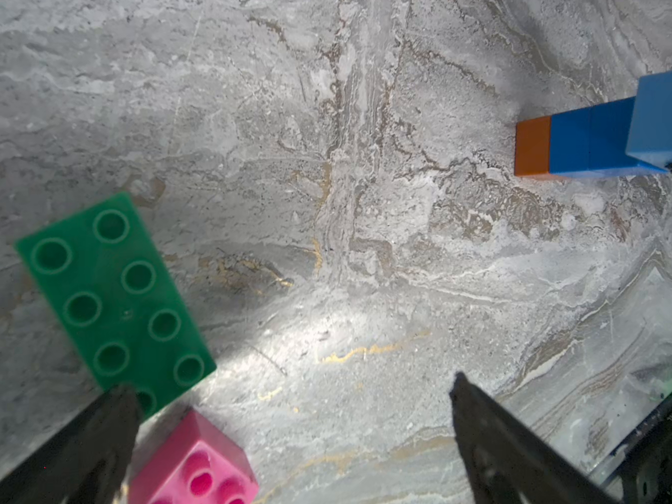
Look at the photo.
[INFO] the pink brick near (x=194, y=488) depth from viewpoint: 11.2 cm
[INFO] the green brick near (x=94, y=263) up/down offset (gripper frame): up 3.2 cm
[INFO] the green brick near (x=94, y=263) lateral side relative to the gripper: left
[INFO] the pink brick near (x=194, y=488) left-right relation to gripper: left
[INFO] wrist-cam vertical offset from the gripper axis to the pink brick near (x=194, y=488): down 3.9 cm
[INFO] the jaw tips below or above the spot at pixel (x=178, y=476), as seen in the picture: above
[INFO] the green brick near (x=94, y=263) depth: 9.8 cm
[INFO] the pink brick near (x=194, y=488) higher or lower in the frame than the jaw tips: lower
